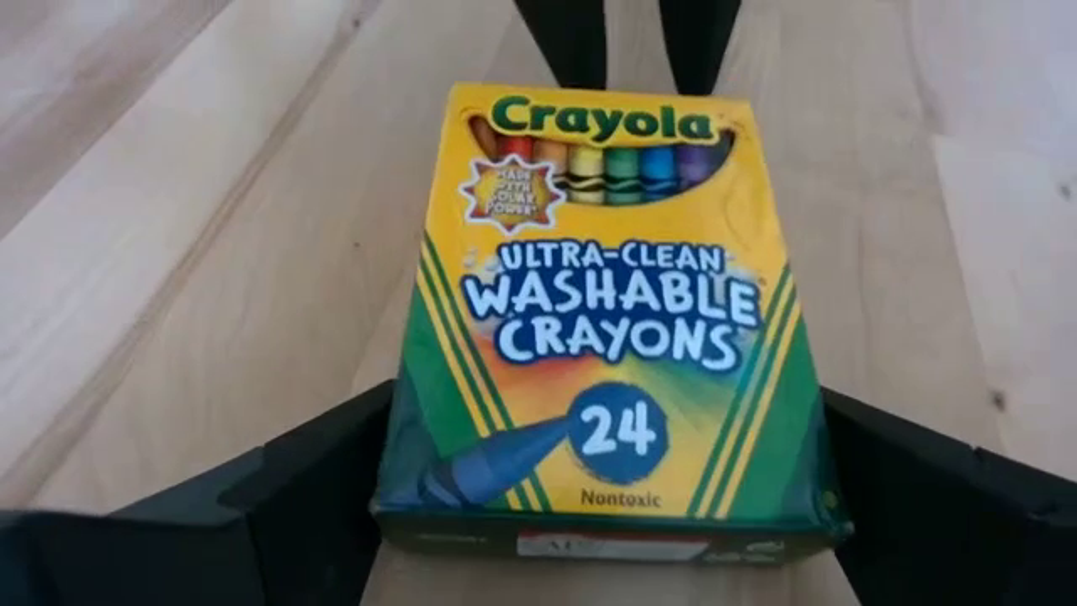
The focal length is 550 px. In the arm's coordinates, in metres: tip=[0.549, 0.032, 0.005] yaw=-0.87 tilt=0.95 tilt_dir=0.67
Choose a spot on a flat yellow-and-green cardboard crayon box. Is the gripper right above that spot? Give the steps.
Flat yellow-and-green cardboard crayon box: pixel (608, 312)
Spot straight below the gripper: (593, 398)
Error right in the image ≈ 0.001 m
Error up in the image ≈ 0.007 m
Image right, in the arm's axes = (cos(yaw), sin(yaw)) = (cos(-0.87), sin(-0.87)) = (0.645, -0.764)
Image up, in the arm's axes = (-sin(yaw), cos(yaw)) = (0.764, 0.645)
Move = error right × image right + error up × image up = 0.001 × (0.645, -0.764) + 0.007 × (0.764, 0.645) = (0.006, 0.004) m
New position = tip + move = (0.549, 0.032) + (0.006, 0.004) = (0.555, 0.036) m
Distance to move = √(0.006² + 0.004²) = 0.007 m
Lined up (within 0.02 m)? 0.007 < 0.02, so yes
